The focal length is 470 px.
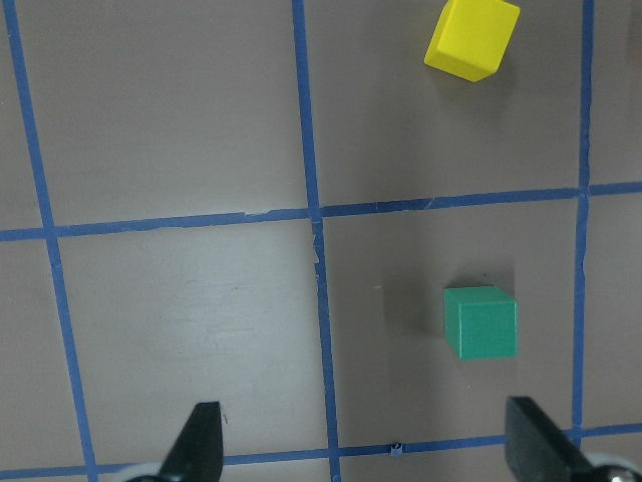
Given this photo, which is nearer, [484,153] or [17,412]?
[484,153]

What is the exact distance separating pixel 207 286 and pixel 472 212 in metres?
0.251

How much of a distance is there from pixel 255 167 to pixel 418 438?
0.304m

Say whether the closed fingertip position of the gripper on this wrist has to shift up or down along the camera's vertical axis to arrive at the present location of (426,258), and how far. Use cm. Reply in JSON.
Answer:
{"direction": "up", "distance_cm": 4.3}

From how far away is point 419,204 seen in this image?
0.418 meters

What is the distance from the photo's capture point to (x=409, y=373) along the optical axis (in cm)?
44.5

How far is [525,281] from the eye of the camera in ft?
1.414

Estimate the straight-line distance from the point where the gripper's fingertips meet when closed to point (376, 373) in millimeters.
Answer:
295

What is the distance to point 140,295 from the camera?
0.429m

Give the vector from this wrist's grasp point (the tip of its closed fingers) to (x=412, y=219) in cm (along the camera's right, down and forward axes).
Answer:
(6.8, -7.9, 26.0)

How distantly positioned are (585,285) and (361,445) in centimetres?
26.2

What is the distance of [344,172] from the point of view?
0.412 meters

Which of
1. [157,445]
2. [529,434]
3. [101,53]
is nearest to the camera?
[529,434]

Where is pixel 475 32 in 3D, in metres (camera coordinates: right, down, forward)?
(0.113, -0.155, 0.344)

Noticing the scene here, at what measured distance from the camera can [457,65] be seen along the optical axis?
0.367m

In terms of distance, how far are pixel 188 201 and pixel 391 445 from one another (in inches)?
11.98

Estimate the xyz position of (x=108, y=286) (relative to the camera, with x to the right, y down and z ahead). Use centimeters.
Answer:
(-19.7, 4.0, 42.7)

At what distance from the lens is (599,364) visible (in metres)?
0.446

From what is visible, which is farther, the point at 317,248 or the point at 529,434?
the point at 317,248

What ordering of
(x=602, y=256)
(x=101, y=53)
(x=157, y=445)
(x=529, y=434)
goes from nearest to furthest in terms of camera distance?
(x=529, y=434), (x=101, y=53), (x=602, y=256), (x=157, y=445)

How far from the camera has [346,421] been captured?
453 mm

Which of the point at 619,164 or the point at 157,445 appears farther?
the point at 157,445

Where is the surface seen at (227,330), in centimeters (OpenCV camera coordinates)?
(-9.0, 8.2, 43.6)

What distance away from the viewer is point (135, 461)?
458 millimetres

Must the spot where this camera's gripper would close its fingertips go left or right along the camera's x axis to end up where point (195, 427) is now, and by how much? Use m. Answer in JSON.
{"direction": "left", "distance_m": 0.048}

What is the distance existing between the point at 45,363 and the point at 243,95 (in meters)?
0.311

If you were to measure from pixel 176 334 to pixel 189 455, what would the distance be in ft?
1.116
